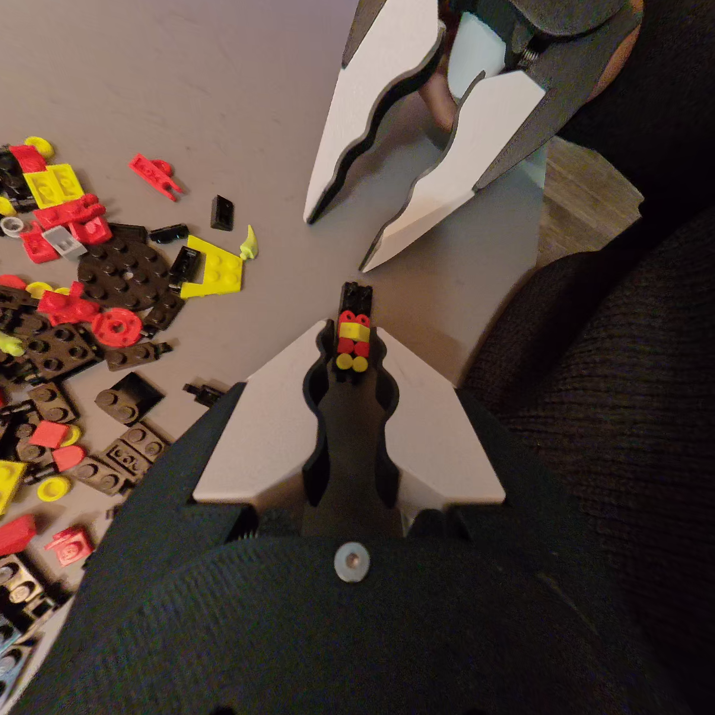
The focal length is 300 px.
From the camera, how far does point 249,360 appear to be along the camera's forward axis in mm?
140

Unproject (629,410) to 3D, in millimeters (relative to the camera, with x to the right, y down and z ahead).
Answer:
(107, 21, 118)

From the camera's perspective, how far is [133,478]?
0.365 ft

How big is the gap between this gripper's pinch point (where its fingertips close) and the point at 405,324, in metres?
0.037

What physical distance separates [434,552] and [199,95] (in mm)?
227

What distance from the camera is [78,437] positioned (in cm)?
11.0

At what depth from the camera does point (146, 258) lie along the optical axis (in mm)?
130

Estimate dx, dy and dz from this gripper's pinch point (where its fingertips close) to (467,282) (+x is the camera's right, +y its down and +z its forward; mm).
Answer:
(74, -36, 48)

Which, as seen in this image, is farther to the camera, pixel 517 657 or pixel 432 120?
pixel 432 120

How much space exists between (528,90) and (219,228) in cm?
14.5

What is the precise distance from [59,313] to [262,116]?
147 millimetres

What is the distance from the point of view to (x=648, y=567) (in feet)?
0.340

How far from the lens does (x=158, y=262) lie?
0.435ft

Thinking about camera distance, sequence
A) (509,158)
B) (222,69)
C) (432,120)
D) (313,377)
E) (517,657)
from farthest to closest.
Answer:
(432,120), (222,69), (509,158), (313,377), (517,657)

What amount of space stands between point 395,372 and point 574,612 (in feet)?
0.224

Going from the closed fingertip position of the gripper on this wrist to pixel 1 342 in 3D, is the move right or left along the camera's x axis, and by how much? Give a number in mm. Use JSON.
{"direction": "left", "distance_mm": 123}

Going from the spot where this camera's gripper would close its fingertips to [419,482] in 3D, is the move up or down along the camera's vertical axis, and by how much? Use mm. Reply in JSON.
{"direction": "down", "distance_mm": 42}

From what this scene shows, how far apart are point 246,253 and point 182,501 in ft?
0.386

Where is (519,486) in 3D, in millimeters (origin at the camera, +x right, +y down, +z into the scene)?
(36, 29, 67)

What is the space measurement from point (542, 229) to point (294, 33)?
1568mm

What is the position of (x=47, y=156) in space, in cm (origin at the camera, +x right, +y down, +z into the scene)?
(-13.2, -8.6, 12.8)

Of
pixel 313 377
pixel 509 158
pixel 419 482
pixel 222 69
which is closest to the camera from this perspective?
pixel 419 482

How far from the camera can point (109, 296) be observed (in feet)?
0.405

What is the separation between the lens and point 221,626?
0.141 feet

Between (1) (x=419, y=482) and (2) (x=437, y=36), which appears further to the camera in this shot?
(2) (x=437, y=36)

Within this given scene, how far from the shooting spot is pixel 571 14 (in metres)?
0.106
